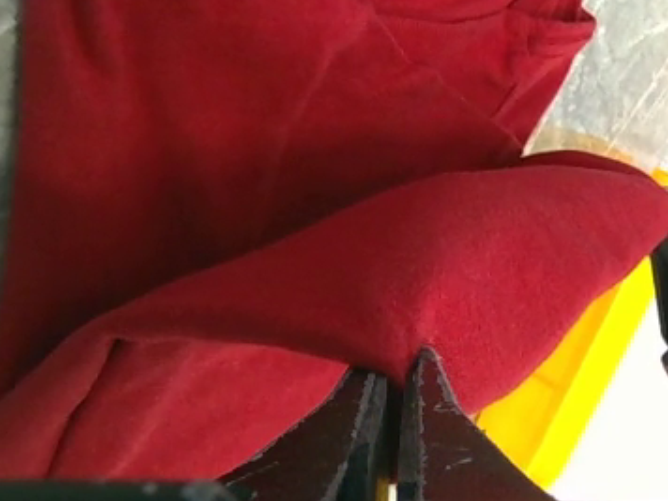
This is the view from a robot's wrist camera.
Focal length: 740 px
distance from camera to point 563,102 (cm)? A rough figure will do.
44

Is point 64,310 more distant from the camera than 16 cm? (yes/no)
Yes

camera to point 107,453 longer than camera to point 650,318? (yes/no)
No

